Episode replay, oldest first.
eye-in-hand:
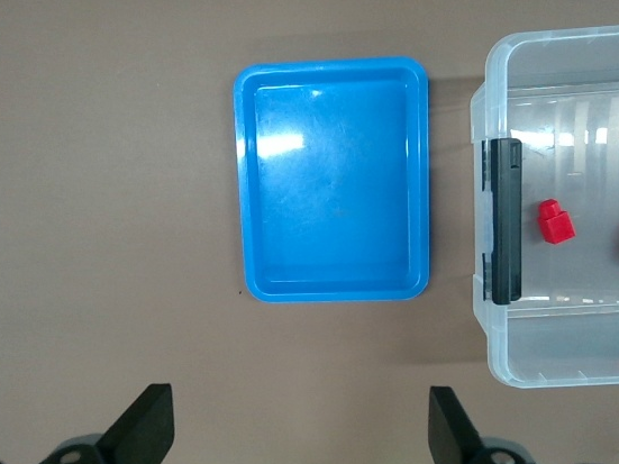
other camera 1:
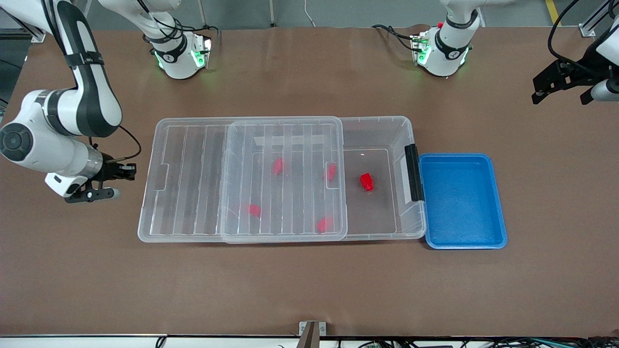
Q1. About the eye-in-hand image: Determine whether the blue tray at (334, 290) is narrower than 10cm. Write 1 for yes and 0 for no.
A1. 0

